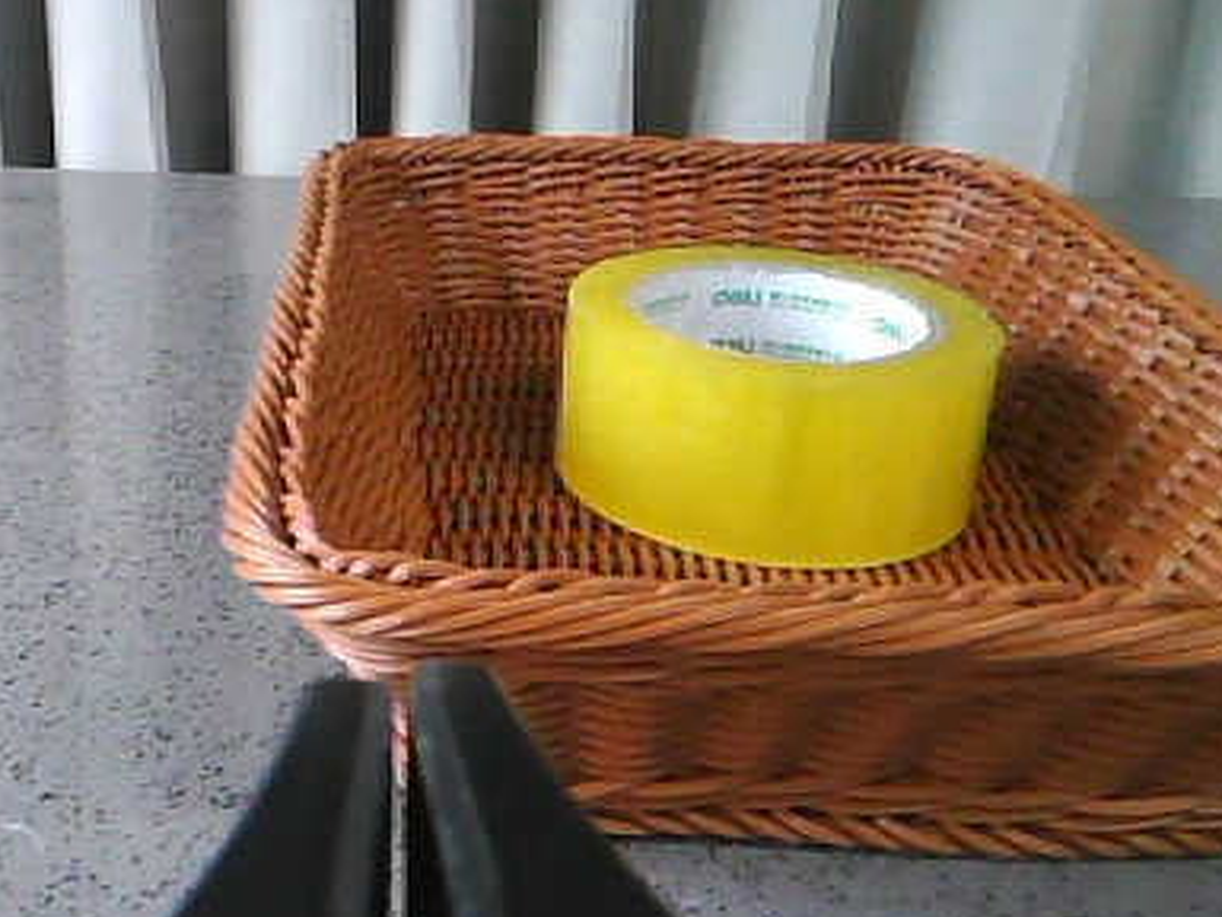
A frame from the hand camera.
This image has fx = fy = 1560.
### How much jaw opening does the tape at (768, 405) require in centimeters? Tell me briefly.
10.6 centimetres, roughly.

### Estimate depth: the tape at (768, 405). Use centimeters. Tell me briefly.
Depth: 36.5 centimetres.

